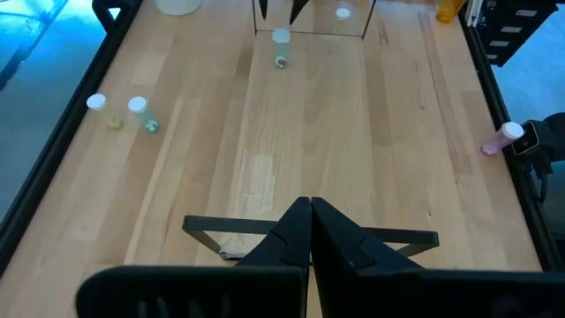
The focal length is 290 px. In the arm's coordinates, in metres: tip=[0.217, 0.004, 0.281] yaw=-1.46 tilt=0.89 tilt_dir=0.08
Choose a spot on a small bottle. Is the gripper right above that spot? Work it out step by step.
Small bottle: at (138, 102)
Spot straight below the gripper: (285, 296)
Offset right in the picture ≈ -0.220 m
Offset up in the picture ≈ 0.254 m
Picture right, in the arm's axes = (cos(yaw), sin(yaw)) = (cos(-1.46), sin(-1.46)) = (0.111, -0.994)
Picture up, in the arm's axes = (-sin(yaw), cos(yaw)) = (0.994, 0.111)
Move = offset right * picture right + offset up * picture up = -0.220 * (0.111, -0.994) + 0.254 * (0.994, 0.111) = (0.228, 0.247) m
New position = tip + move = (0.217, 0.004) + (0.228, 0.247) = (0.445, 0.251) m
Distance to move = sqrt(0.228^2 + 0.247^2) = 0.336 m
Lined up (within 0.02 m)? 0.336 >= 0.02, so no
